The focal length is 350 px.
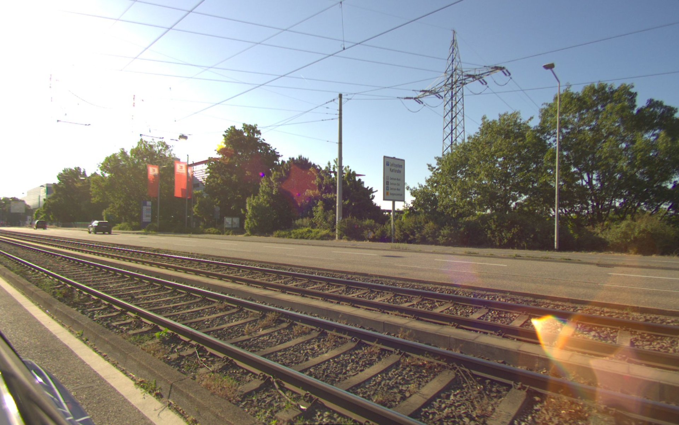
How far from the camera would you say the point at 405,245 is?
20.0 metres

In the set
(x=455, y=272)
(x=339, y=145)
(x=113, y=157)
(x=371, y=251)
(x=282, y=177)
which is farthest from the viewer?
(x=113, y=157)

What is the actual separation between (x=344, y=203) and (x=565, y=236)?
713 inches

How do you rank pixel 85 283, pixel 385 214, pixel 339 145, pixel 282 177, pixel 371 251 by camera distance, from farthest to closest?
1. pixel 282 177
2. pixel 385 214
3. pixel 339 145
4. pixel 371 251
5. pixel 85 283

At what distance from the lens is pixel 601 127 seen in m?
24.8

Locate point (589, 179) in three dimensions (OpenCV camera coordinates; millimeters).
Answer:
(17165, -2079, 23702)

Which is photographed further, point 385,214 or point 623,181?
point 385,214

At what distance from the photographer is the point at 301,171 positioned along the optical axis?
39.2 meters

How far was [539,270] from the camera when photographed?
11.5 metres

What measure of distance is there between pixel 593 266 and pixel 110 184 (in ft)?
195

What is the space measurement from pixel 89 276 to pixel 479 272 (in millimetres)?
11644

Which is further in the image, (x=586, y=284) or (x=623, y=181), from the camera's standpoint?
(x=623, y=181)

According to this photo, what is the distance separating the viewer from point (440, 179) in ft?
99.0

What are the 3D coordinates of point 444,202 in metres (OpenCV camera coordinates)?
(8.96, -0.68, 28.71)

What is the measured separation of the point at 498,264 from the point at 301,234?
18.9 m

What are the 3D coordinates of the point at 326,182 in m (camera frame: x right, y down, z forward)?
(-0.72, -2.66, 33.86)

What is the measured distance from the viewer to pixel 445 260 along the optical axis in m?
14.4

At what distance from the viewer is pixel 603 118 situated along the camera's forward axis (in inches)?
876

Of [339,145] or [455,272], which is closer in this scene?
[455,272]

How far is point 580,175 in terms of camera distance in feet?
74.6

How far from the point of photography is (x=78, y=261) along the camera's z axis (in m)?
13.6

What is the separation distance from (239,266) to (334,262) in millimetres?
3534

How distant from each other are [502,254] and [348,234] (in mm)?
12840
